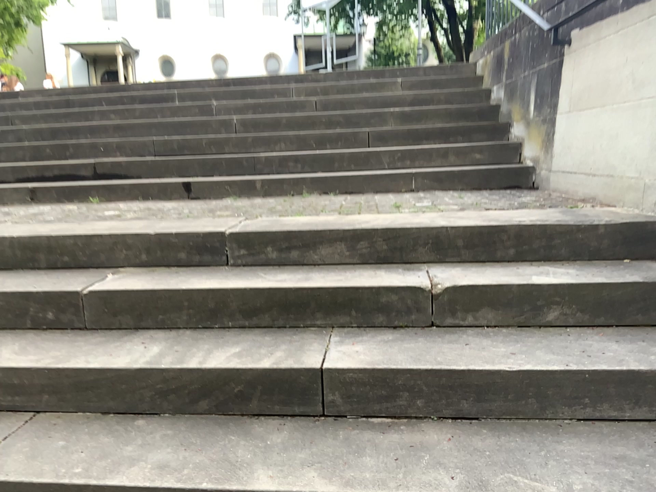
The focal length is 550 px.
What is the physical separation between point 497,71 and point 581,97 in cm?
178

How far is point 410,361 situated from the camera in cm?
159

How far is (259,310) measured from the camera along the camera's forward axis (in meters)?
1.89

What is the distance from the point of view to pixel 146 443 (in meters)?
1.47

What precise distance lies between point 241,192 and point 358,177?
83 cm

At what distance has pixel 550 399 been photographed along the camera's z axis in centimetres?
149

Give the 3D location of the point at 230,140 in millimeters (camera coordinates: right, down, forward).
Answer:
(-773, -887, 4613)

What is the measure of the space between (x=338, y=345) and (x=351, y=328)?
10 cm

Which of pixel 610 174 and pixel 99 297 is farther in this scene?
pixel 610 174

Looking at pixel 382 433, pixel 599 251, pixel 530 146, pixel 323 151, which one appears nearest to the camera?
pixel 382 433

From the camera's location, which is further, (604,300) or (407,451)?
(604,300)

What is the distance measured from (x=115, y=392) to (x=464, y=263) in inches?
49.5

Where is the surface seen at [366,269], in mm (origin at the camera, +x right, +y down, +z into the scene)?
(168, 87, 2098)

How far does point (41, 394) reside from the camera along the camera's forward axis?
168 centimetres

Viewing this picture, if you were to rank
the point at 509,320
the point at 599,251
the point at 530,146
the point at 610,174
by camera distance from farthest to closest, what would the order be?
the point at 530,146, the point at 610,174, the point at 599,251, the point at 509,320

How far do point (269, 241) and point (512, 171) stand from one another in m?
2.07

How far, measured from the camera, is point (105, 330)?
6.08ft

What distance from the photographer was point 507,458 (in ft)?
4.32

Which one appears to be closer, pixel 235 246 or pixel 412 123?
pixel 235 246

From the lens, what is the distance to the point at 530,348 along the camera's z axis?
1.57 meters

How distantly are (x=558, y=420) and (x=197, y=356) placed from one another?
1.06 m

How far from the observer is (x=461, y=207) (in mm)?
3090

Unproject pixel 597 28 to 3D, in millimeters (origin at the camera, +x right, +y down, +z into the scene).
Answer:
(1310, -1040, 2613)
